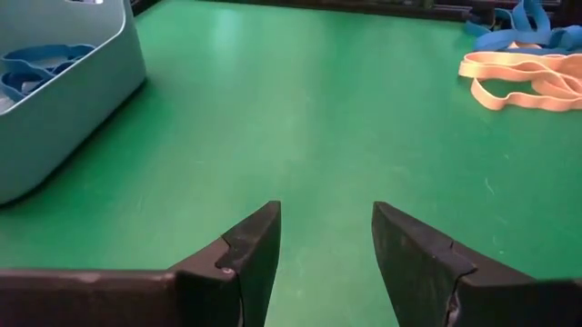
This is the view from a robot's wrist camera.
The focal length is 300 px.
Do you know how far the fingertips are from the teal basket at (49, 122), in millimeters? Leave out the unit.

273

